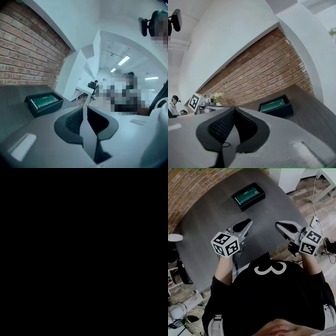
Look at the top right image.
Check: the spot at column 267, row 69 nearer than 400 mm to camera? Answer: No
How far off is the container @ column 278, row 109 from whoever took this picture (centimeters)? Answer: 32.7 cm
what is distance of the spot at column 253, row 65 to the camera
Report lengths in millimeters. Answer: 763 mm
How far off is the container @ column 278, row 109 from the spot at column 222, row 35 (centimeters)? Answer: 105.4 cm
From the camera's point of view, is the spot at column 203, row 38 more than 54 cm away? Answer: Yes
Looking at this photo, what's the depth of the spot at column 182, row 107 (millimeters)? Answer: 1698 mm
